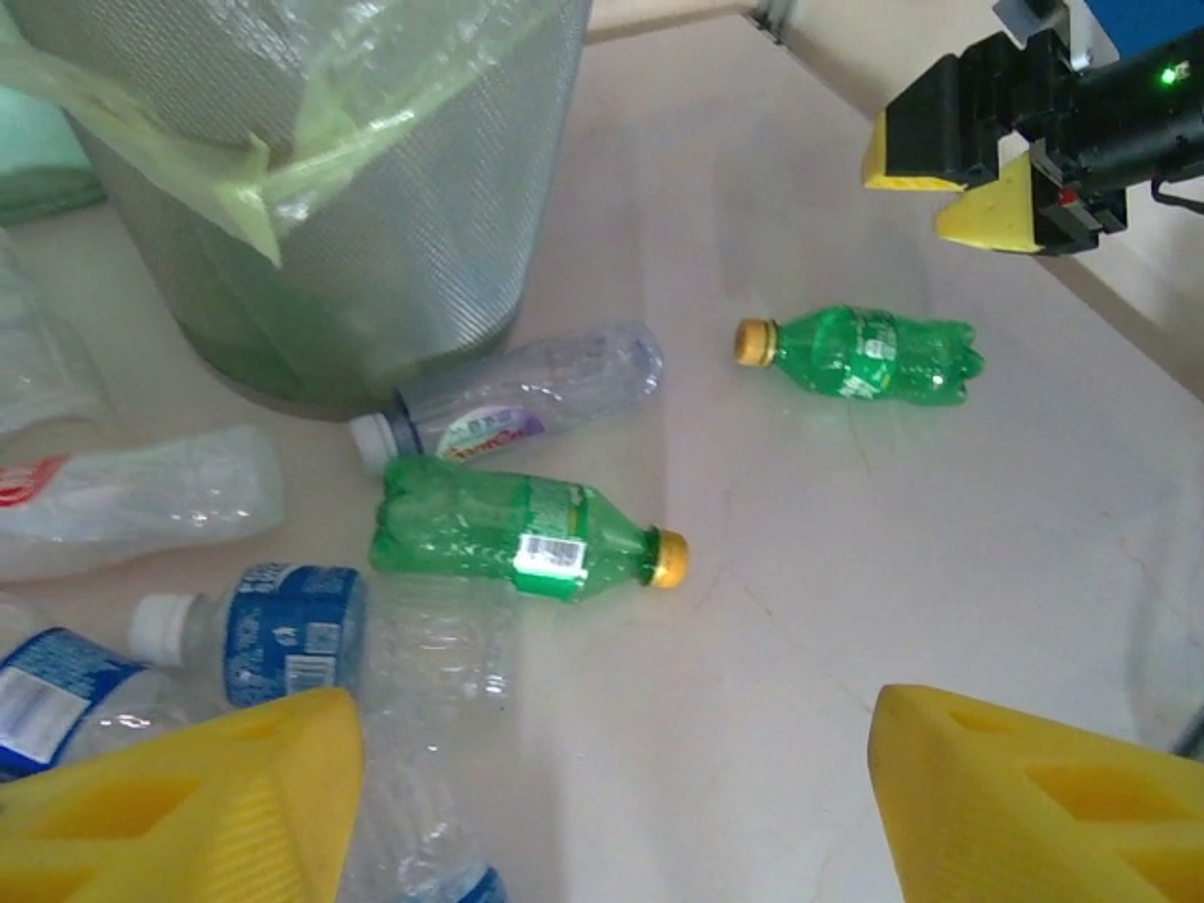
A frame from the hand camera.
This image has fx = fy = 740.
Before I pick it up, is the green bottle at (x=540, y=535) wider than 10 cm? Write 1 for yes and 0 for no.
0

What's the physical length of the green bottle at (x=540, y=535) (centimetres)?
15.8 cm

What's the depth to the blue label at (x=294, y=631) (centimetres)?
30.0 cm

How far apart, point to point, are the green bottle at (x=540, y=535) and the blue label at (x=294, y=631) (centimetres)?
11.4 cm

